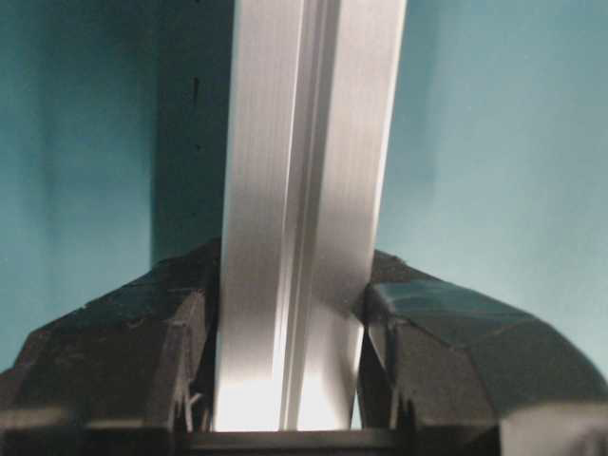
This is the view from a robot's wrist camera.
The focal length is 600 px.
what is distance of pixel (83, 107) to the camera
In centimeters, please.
16.9 cm
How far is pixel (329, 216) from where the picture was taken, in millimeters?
116 mm
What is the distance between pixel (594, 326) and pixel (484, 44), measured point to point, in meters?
0.101 m
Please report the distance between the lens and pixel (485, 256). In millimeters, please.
193 mm
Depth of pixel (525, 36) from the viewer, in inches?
6.7 in
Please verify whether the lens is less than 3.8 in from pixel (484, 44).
nope
